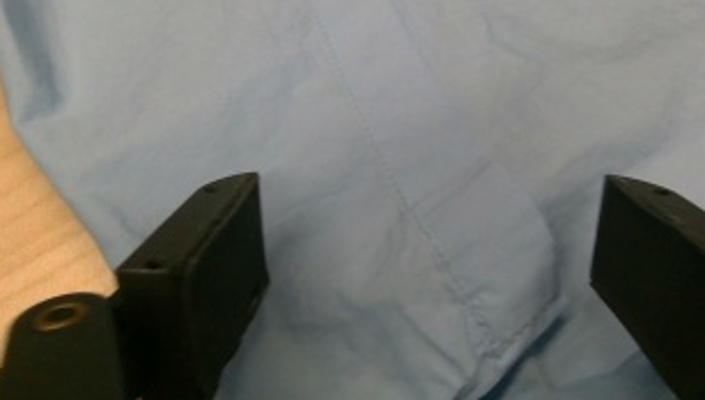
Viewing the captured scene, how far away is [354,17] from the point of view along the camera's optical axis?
0.446 ft

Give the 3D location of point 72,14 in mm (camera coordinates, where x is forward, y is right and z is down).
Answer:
(140, -77, -51)

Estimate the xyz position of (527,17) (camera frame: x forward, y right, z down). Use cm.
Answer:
(13.4, 4.9, -5.1)

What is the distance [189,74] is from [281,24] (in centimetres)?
2.8

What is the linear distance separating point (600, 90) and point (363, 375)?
3.68 inches

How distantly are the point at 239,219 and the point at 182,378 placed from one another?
0.025 meters

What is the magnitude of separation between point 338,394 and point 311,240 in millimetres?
34

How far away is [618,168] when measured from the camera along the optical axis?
0.116m

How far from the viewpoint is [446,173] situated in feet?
0.381

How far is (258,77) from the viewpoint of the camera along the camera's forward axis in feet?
0.422

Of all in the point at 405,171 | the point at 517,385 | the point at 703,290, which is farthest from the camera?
the point at 405,171

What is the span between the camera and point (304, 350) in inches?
3.54

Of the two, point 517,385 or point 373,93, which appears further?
point 373,93

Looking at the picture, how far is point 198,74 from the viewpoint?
130 mm

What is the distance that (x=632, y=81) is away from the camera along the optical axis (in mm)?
125

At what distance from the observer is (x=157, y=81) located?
5.08 inches

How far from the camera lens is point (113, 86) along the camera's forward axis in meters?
0.129

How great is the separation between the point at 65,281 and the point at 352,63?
0.271 ft

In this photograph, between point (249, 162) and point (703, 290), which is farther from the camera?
point (249, 162)

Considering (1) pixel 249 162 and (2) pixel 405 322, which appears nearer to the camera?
(2) pixel 405 322

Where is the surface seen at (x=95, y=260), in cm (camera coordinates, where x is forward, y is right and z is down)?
(11.2, -5.5, 1.3)

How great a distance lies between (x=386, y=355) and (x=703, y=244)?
53 mm

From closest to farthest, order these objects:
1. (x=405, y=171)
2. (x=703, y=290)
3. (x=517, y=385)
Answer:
(x=703, y=290) < (x=517, y=385) < (x=405, y=171)
